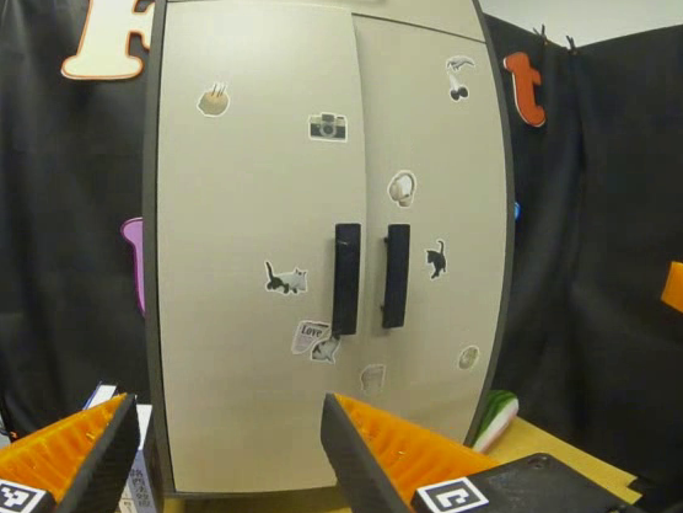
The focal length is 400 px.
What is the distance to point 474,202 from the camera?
20.95 inches

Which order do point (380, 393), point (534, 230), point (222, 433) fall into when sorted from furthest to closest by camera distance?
point (534, 230) → point (380, 393) → point (222, 433)

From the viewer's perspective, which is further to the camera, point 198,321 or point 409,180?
point 409,180

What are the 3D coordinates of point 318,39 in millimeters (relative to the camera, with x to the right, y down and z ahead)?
(-11, -307, 429)

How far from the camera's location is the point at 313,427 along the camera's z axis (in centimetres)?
49.9

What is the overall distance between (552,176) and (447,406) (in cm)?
79.8

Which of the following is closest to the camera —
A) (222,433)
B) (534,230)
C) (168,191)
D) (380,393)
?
(168,191)

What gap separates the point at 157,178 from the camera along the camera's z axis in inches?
15.59

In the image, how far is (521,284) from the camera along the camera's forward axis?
40.49 inches

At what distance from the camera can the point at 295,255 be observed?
1.471ft

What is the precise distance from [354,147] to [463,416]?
501 millimetres

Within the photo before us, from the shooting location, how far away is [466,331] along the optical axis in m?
0.553

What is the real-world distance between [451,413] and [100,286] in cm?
73.0

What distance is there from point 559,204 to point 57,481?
1211mm

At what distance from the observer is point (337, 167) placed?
0.452 meters

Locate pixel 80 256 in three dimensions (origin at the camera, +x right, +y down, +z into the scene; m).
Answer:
(-0.528, 0.008, 0.675)

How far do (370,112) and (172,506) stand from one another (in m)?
0.861

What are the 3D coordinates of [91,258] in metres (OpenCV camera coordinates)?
(-0.508, 0.013, 0.688)

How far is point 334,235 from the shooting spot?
1.510 feet

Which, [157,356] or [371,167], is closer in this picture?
[157,356]

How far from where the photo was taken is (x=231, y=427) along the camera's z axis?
1.512 ft

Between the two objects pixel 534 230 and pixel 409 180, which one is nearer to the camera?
pixel 409 180

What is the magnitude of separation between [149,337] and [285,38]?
451 millimetres
